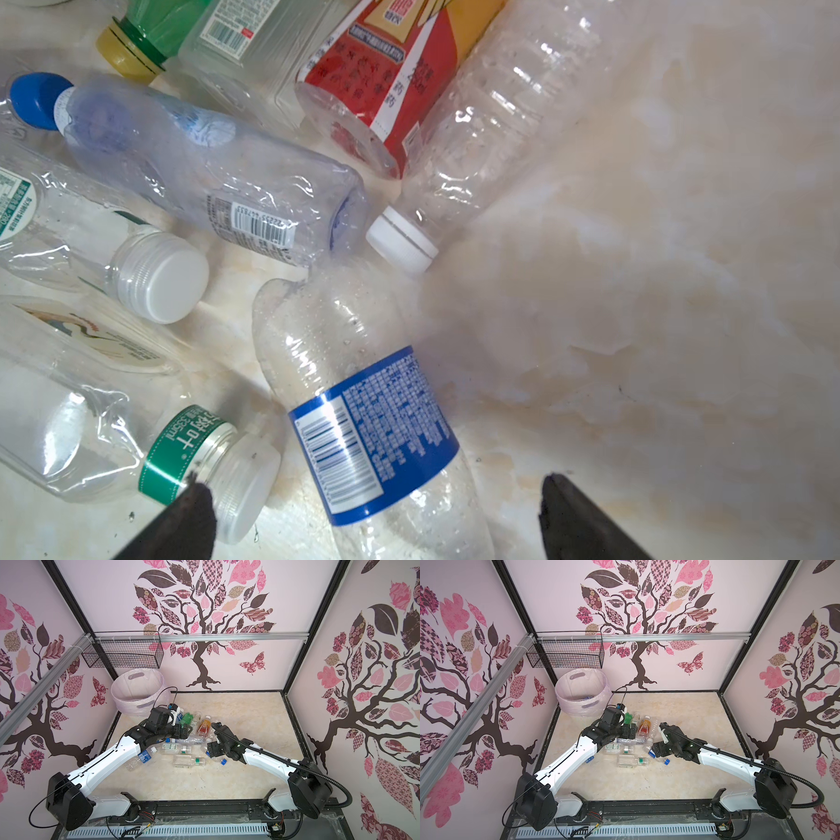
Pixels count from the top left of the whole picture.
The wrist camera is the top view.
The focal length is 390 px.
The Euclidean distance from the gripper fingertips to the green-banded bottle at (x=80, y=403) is 14.4 cm.
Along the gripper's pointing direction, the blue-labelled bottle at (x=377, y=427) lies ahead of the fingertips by 3.6 cm.
